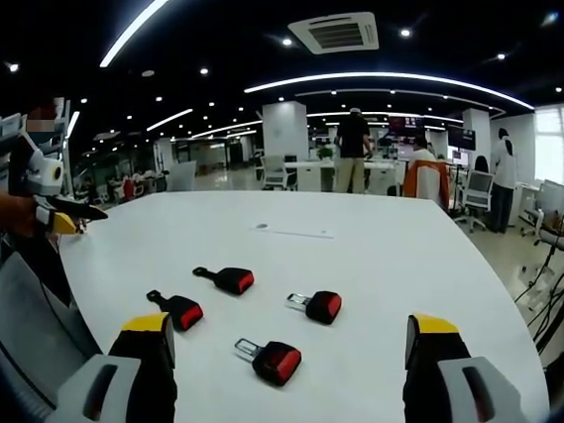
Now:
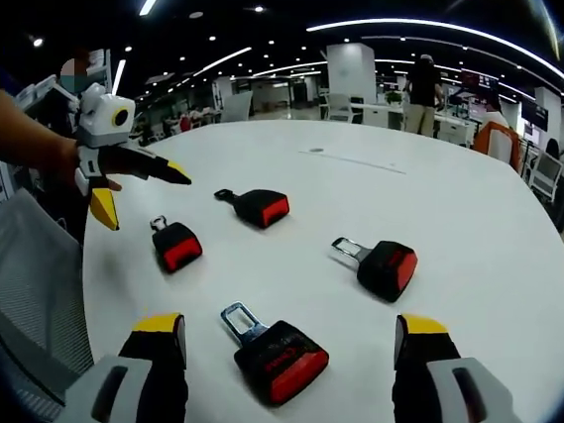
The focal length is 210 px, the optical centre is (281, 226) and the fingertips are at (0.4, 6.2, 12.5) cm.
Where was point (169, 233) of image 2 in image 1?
[173, 304]
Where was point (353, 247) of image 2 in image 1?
[301, 298]
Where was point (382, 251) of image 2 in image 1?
[318, 297]
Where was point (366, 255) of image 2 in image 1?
[309, 301]
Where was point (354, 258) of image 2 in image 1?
[302, 304]
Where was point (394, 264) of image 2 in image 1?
[325, 303]
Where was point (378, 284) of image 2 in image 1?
[319, 316]
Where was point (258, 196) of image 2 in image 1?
[231, 273]
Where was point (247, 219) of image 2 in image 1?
[225, 289]
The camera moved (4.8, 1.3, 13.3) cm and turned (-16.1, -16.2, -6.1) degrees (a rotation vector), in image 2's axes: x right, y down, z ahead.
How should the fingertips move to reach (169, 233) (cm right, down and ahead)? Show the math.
Match in image 1: (173, 304)
Lens distortion: too large to triangulate
Depth by eye: about 22.8 cm
Right of the camera: about -13.6 cm
Down from the camera: about 0.8 cm
From the fingertips = (right, down, depth) - fingertips = (-13.6, 0.8, 22.8) - (0.4, 6.2, 12.5) = (-14.0, -5.4, 10.3) cm
Would the fingertips close on that exact spot? no
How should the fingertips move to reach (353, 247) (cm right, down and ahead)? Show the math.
Match in image 1: (301, 298)
Lens distortion: small
Without the rotation = (301, 298) rotated by (16.1, 16.2, 6.1) degrees = (357, 243)
Parallax in x = 357 - 353 = 4 px, too small to triangulate
Depth by eye: about 21.4 cm
Right of the camera: about 7.7 cm
Down from the camera: about 2.2 cm
From the fingertips = (right, down, depth) - fingertips = (7.7, 2.2, 21.4) - (0.4, 6.2, 12.5) = (7.3, -4.0, 8.9) cm
Would the fingertips close on that exact spot? no
